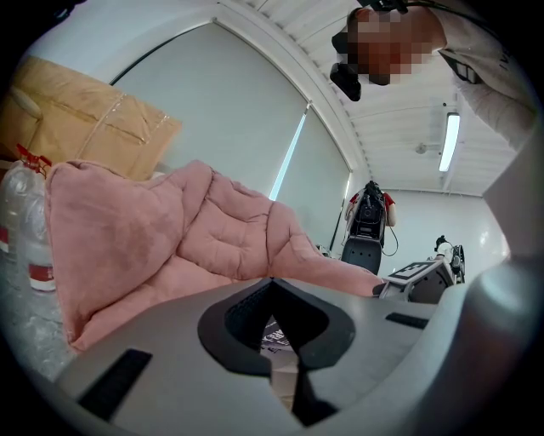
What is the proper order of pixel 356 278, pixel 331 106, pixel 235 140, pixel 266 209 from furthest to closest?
pixel 331 106
pixel 235 140
pixel 266 209
pixel 356 278

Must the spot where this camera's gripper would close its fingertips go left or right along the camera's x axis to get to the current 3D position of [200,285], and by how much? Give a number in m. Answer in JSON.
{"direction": "left", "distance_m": 0.190}

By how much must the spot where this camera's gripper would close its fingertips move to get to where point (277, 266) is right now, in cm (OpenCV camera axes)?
(1.5, 13.7, 35.6)

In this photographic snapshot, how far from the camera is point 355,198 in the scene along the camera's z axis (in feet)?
3.670

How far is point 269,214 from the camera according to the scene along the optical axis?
72.0 centimetres

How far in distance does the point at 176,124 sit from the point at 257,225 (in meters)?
0.681

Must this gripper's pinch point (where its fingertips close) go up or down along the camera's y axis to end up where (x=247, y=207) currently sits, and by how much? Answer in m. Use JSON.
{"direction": "up", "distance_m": 0.100}

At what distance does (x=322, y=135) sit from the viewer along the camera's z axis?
1.708m

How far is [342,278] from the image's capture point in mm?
268

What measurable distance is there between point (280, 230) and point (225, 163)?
69.0 cm

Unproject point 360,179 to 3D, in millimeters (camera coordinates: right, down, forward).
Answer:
(2020, -845, 2502)

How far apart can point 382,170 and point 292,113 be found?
2.667m

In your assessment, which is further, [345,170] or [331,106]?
[345,170]

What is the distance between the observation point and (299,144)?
1394mm

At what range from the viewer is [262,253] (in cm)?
53.8

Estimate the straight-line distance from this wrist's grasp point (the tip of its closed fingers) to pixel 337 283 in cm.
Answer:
23.8

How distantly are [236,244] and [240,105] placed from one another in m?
1.167

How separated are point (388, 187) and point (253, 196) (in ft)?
12.184

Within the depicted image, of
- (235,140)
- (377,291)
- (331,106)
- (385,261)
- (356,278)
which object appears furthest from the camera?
(385,261)

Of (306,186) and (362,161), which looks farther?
(362,161)

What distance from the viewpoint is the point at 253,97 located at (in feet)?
3.147

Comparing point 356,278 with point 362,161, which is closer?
point 356,278

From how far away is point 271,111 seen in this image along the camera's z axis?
1.102 metres

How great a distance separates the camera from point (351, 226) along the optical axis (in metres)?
1.007

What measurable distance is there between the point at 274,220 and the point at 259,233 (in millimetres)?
115

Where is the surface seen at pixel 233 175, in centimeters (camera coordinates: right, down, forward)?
(-30.0, -32.2, 96.6)

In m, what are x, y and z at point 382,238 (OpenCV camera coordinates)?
(0.896, 0.179, 0.835)
